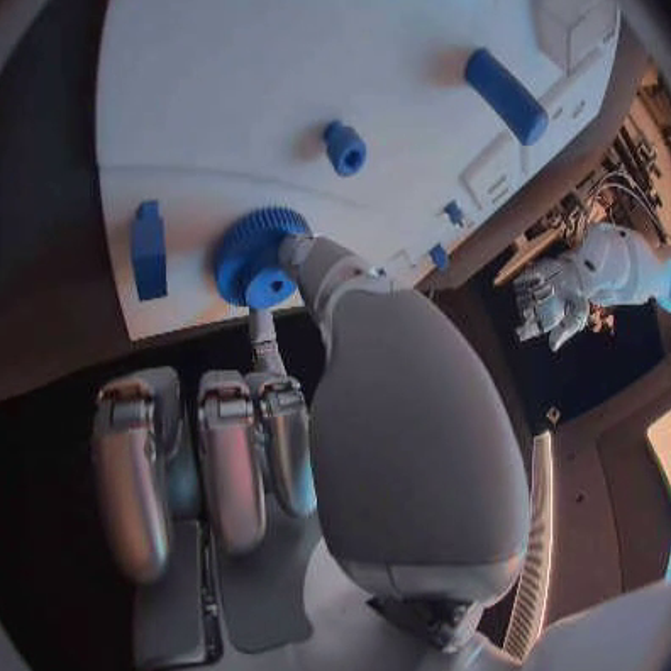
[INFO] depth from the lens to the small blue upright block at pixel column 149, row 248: 6.1 cm
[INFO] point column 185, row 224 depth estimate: 8.5 cm
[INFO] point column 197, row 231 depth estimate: 9.2 cm
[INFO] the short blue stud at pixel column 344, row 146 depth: 6.9 cm
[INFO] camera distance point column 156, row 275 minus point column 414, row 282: -29.7 cm
